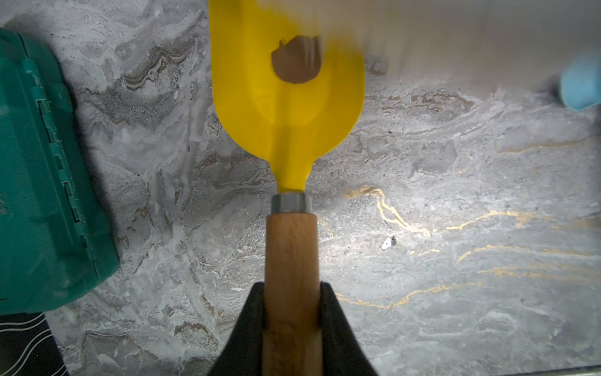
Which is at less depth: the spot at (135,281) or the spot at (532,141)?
spot at (532,141)
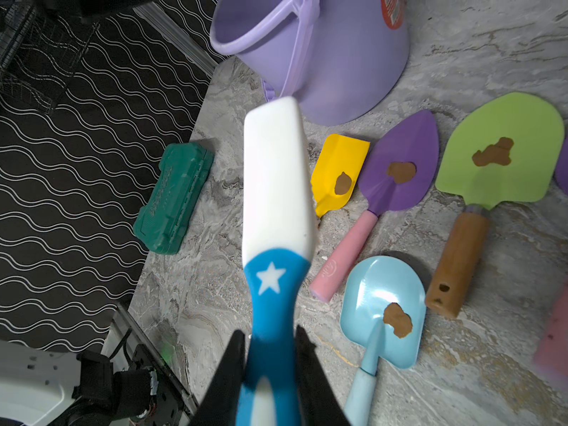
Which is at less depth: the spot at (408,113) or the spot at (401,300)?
spot at (401,300)
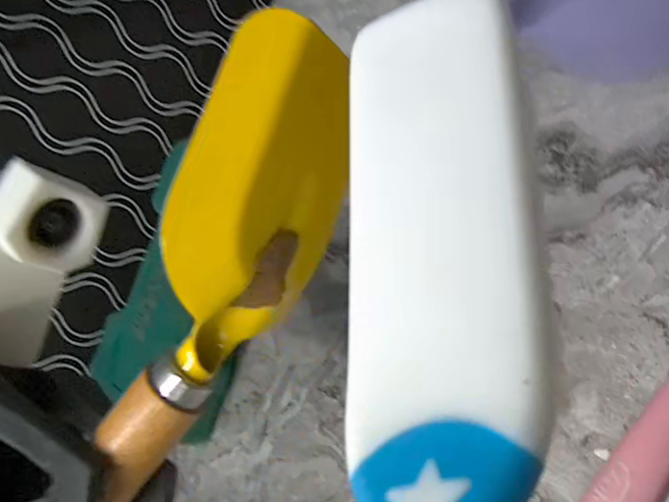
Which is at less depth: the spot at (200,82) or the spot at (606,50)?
spot at (606,50)
